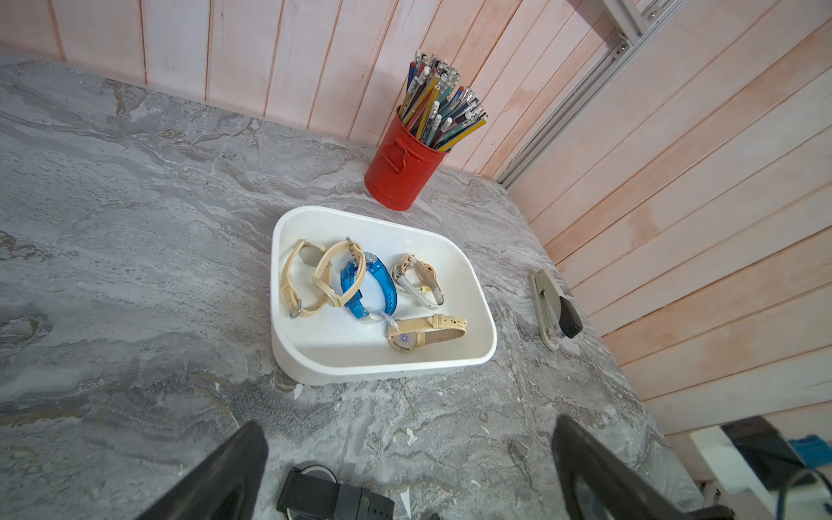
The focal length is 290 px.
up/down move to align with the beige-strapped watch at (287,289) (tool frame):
down by 5.6 cm
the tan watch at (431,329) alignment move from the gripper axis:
right by 2.5 cm; down by 10.9 cm
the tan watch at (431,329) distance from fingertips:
21.7 cm
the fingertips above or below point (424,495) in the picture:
above
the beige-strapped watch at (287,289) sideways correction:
left by 11.5 cm
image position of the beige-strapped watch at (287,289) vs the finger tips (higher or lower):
higher
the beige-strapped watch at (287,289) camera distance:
27.8 cm
